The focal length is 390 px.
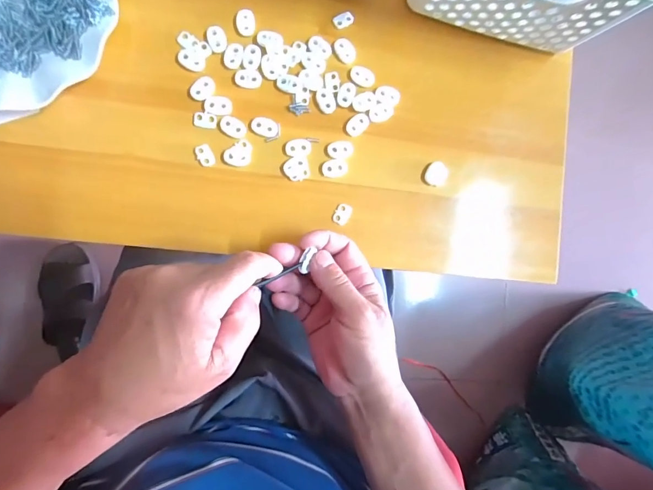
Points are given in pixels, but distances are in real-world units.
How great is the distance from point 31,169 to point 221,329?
21.6cm

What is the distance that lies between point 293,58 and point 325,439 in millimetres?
377

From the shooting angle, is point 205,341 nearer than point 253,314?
Yes

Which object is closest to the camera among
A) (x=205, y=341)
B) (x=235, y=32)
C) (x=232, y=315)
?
(x=205, y=341)

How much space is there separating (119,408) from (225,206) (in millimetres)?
178

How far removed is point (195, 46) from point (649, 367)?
2.688ft

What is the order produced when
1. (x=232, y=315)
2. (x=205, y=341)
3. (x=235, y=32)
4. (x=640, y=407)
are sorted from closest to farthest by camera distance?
(x=205, y=341)
(x=232, y=315)
(x=235, y=32)
(x=640, y=407)

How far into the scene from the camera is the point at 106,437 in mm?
218

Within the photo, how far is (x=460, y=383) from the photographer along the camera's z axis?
932 millimetres

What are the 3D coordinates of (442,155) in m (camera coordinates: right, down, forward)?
(0.111, -0.086, 0.370)

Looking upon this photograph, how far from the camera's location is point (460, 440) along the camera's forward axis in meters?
0.933

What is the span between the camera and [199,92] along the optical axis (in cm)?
33.4

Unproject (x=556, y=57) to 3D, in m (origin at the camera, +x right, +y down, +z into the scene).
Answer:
(0.235, -0.192, 0.393)

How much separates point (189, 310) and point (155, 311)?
0.020 m

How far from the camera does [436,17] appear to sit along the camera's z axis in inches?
14.24

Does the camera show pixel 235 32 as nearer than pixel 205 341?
No

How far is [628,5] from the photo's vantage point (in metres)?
0.298

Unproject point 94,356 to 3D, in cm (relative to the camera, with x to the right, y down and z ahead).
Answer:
(-13.5, 6.5, 22.4)

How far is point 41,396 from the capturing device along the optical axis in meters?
0.222

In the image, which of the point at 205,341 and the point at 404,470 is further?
the point at 404,470

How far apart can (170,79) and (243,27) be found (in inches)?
3.14

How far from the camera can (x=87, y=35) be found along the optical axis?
1.005 ft

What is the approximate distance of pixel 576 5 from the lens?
31.1cm
